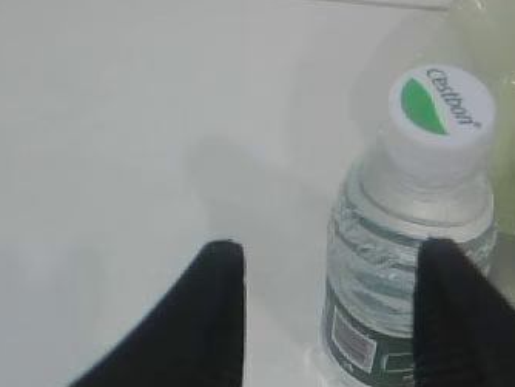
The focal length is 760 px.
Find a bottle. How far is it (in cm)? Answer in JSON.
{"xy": [415, 188], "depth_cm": 23.1}
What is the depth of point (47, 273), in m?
0.372
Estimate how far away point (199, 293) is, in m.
0.097
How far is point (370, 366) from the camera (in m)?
0.296
